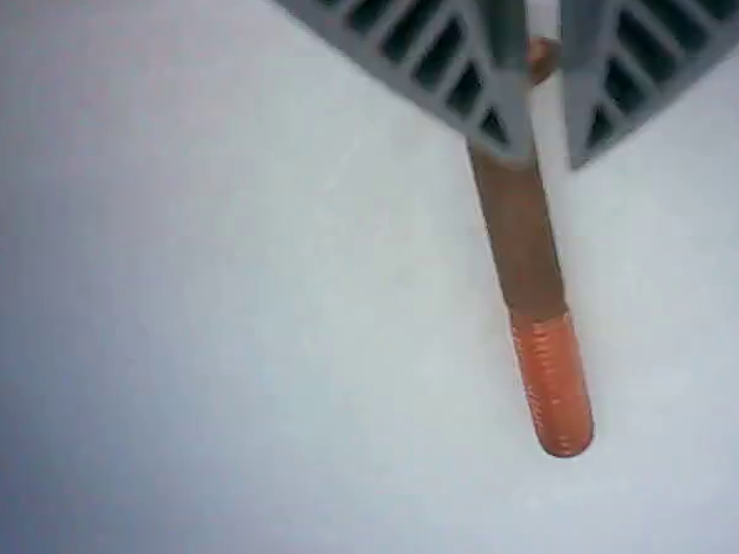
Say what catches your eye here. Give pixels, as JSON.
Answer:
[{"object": "bolt", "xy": [529, 252]}]

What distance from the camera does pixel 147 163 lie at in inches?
8.01

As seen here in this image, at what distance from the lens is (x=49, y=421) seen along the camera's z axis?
170 mm

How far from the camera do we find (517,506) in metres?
0.160

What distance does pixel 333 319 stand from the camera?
181mm

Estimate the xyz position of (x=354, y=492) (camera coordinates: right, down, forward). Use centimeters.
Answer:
(-0.4, 6.1, 16.1)

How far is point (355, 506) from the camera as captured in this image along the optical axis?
16.0cm

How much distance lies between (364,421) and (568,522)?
2.45 inches

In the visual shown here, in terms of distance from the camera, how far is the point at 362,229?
0.195 metres

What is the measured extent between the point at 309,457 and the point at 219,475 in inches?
1.03

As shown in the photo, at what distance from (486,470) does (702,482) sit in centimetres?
6.2

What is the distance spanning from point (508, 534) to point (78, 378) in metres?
0.135

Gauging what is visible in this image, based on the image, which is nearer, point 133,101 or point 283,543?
point 283,543

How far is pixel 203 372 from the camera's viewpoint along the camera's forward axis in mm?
174

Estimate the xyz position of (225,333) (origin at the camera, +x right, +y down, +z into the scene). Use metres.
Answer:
(-0.046, 0.018, 0.179)

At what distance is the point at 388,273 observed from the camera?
188 millimetres
